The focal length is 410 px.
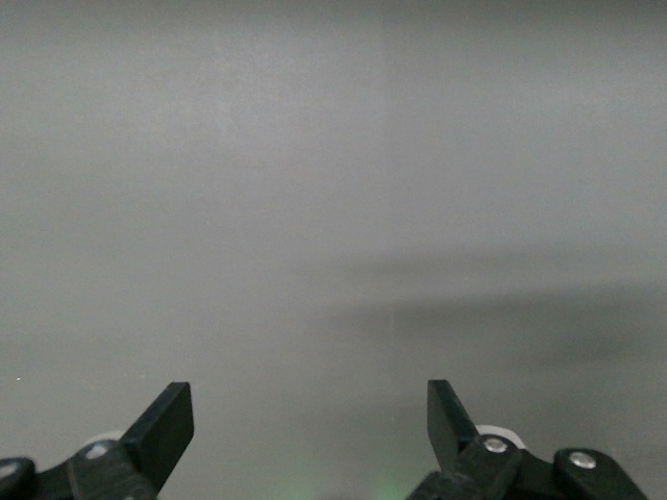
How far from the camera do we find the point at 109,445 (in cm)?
11.0

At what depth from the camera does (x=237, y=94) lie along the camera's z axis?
0.525m

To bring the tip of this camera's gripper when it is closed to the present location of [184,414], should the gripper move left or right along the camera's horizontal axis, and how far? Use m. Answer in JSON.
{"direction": "left", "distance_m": 0.045}

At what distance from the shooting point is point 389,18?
0.507 metres

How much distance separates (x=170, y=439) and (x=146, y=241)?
488mm

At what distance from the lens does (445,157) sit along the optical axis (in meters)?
0.544

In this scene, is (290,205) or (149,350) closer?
(290,205)

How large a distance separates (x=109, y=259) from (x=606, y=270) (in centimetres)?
71.2

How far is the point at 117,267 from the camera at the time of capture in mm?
572

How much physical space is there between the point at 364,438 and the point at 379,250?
30.2 centimetres

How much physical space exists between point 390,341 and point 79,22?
23.25 inches

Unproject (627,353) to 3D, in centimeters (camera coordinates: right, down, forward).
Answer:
(44.2, 15.1, 60.8)

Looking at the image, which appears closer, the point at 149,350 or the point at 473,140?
the point at 473,140

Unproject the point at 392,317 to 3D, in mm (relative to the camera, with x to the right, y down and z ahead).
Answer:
(81, 92, 591)

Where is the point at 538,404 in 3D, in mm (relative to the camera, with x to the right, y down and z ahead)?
(314, 234, 624)

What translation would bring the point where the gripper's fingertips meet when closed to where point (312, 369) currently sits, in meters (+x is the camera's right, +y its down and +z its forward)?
(-0.027, 0.110, 0.443)

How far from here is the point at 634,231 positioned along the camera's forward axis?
569 millimetres

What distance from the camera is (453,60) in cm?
51.8

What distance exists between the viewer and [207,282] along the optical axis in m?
0.578

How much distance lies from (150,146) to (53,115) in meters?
0.130

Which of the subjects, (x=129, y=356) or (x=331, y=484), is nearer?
(x=129, y=356)

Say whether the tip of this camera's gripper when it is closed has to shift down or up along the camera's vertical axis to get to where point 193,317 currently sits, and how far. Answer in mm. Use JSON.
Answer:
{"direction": "down", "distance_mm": 29}

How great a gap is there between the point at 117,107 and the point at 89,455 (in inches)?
21.16

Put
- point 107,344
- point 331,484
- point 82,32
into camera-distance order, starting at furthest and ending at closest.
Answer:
point 331,484
point 107,344
point 82,32

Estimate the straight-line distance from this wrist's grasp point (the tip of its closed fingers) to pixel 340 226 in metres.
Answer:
0.411

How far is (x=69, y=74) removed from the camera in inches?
20.37

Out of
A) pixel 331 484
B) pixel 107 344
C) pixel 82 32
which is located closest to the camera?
pixel 82 32
